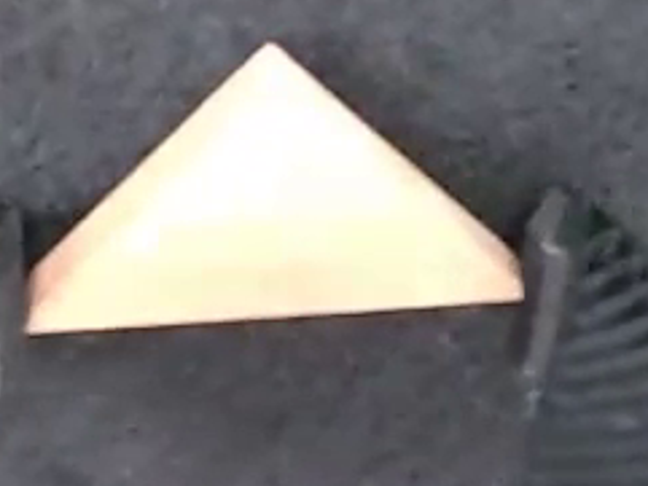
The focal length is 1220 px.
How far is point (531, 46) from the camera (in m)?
0.110
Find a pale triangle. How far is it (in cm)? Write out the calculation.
Pixel: (262, 200)
Endpoints: (257, 53), (275, 318)
Apparent size = √((275 − 257)² + (318 − 53)²) = 266 px
Real size ≈ 2.4 cm
Distance from the camera = focal length × real size / apparent size = 1220 × 2.4 / 266 = 11.0 cm
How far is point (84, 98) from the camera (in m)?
0.111
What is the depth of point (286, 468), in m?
0.132
